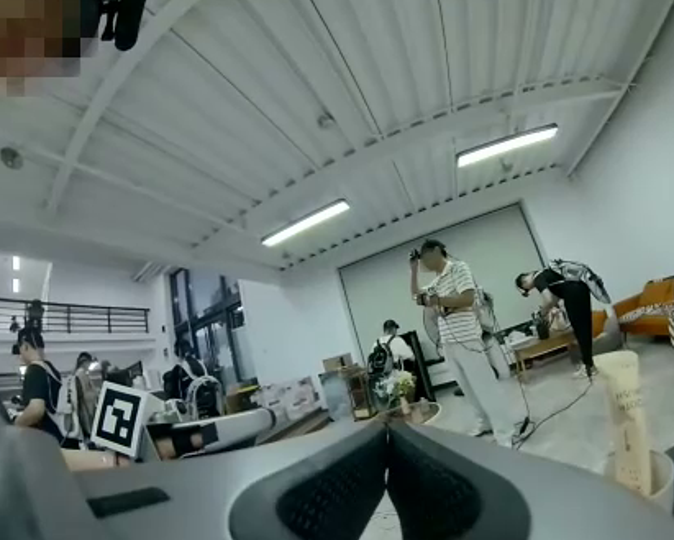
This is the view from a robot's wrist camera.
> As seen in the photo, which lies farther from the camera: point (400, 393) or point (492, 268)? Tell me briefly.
Point (492, 268) is further.
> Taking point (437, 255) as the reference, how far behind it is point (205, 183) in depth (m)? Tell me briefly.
0.55 metres more distance.
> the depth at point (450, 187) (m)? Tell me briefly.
Maybe 3.38 metres.
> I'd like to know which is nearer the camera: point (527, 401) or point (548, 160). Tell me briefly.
Point (527, 401), it seems.
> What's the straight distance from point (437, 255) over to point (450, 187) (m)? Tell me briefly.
Roughly 2.09 metres in a straight line.
